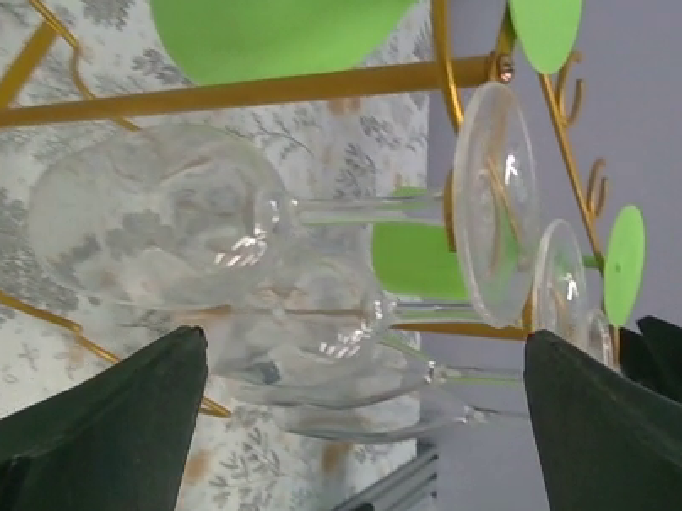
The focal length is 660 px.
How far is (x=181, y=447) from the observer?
13.2 cm

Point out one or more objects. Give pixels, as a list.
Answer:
- golden wire rack (257, 95)

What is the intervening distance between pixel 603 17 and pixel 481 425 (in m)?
0.61

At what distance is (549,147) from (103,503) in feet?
2.98

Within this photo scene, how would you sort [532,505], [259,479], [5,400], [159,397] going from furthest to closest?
[532,505]
[259,479]
[5,400]
[159,397]

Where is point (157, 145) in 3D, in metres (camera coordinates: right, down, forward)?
(-0.066, -0.040, 0.240)

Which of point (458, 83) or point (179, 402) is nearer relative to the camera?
point (179, 402)

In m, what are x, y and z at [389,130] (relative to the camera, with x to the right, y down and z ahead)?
(0.062, -0.160, 0.840)

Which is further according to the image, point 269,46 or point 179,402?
point 269,46

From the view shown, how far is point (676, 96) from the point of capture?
82.3cm

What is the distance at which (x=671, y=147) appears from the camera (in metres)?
0.83

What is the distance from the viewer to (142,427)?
0.11m

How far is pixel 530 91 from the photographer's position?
3.064ft

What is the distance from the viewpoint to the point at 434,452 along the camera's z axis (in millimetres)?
1011

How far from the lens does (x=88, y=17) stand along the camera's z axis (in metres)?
0.47

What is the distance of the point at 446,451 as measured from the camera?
3.346 feet

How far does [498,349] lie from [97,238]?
0.80m

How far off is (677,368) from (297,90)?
391mm
